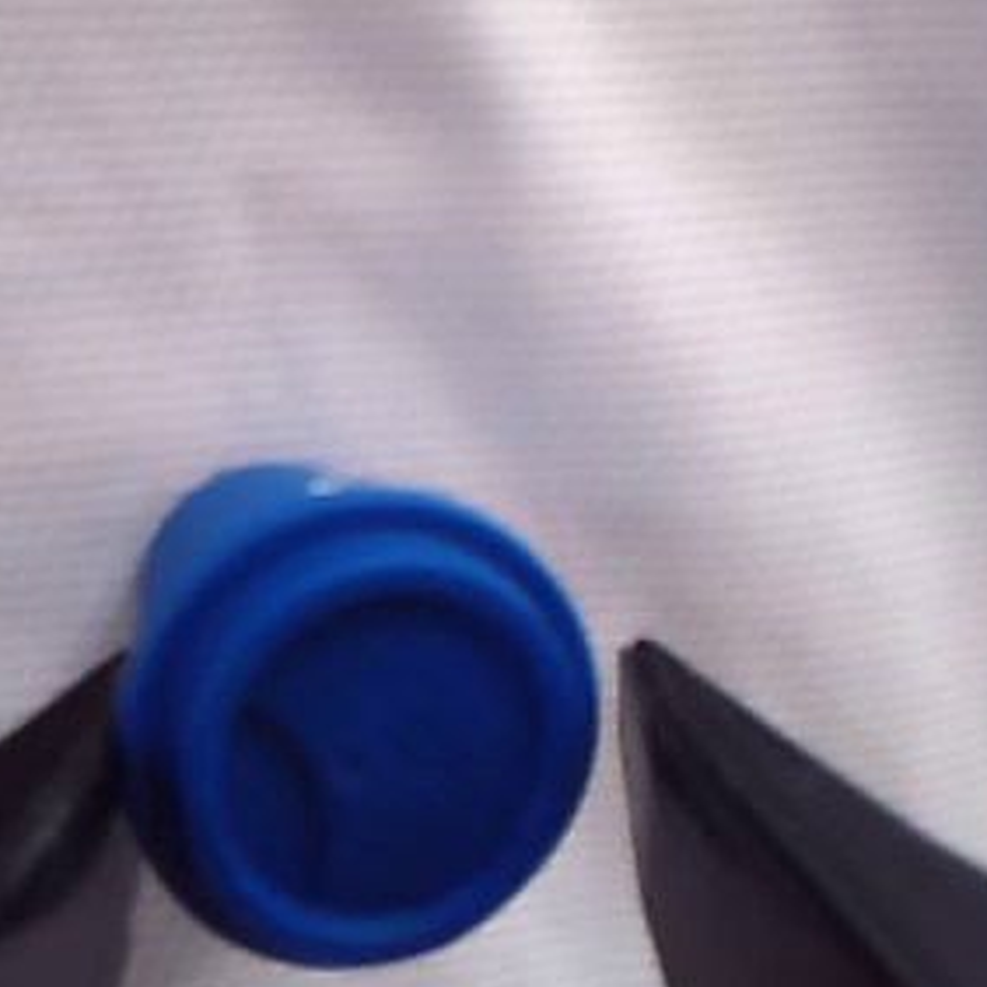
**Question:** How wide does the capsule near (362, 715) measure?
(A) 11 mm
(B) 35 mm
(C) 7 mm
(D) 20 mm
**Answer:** (B)

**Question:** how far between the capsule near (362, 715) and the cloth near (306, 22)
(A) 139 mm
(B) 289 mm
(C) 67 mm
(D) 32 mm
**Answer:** (C)

